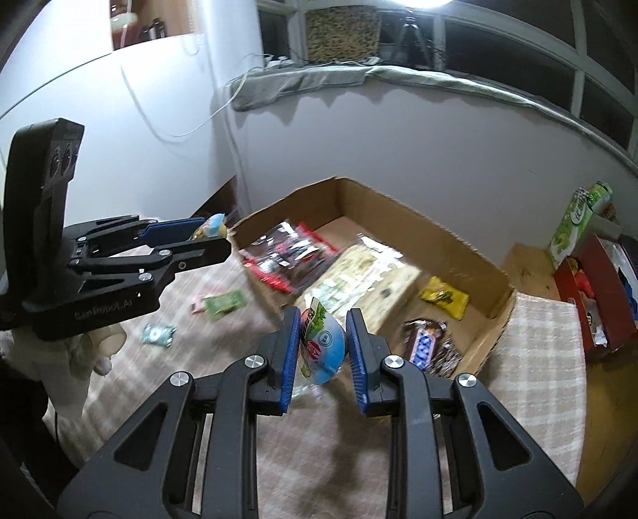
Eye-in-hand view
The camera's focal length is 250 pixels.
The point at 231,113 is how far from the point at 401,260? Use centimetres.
Looks like 69.0 cm.
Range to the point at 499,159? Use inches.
The depth is 18.4 in.
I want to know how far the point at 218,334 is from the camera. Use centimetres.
Close to 23.3 cm.
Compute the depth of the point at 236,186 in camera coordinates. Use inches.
The point at 236,186 sits about 32.8 in away.
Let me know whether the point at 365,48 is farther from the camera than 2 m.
Nope.
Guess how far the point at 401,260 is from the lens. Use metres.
0.226 m from the camera.
